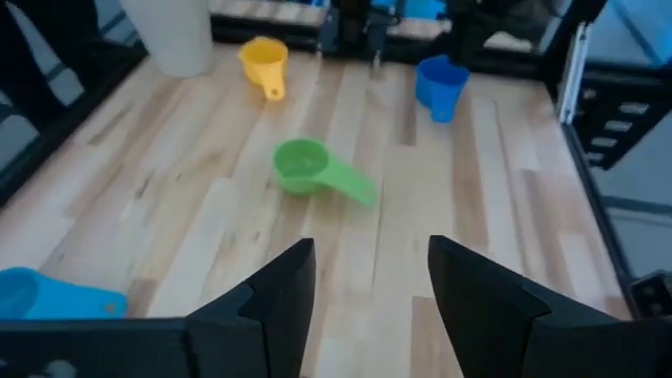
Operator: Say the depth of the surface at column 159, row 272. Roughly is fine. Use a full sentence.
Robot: Relative to the camera, the surface at column 159, row 272 sits at a depth of 36 cm.
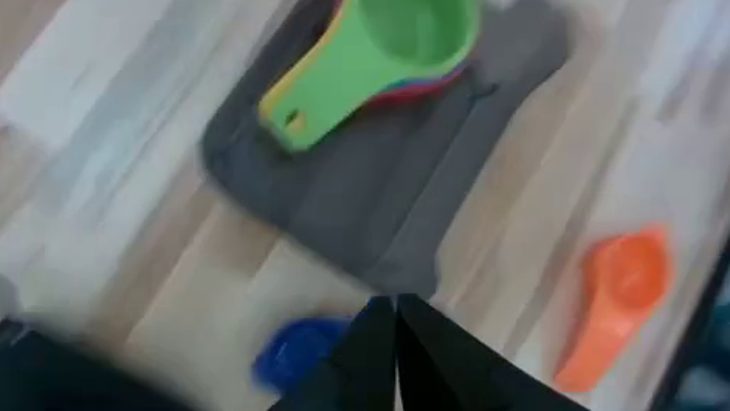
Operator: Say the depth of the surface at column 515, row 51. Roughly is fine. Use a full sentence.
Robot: Relative to the camera, the surface at column 515, row 51 sits at a depth of 38 cm.
